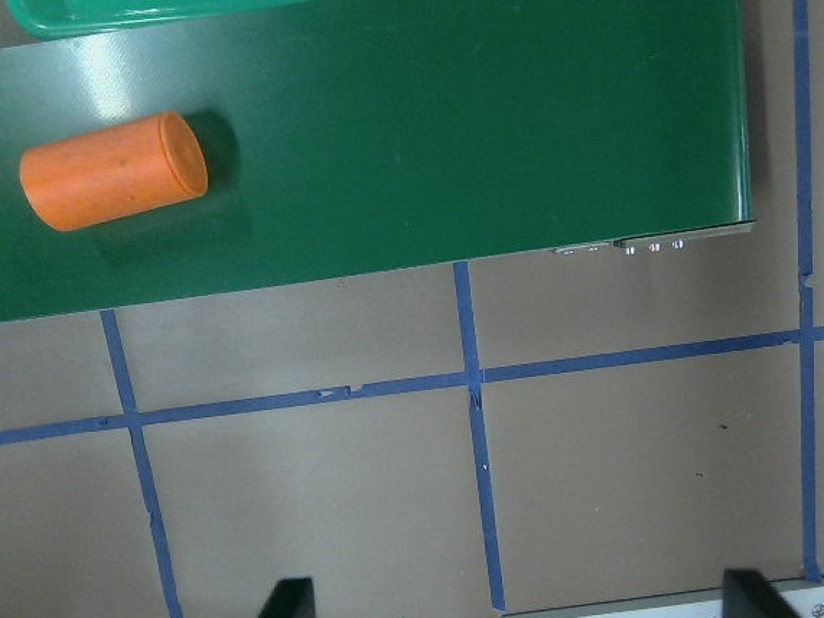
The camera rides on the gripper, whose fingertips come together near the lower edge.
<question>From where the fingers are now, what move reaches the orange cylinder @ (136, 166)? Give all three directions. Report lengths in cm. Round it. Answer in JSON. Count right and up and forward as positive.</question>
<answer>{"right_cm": -18, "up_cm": 13, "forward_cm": 21}</answer>
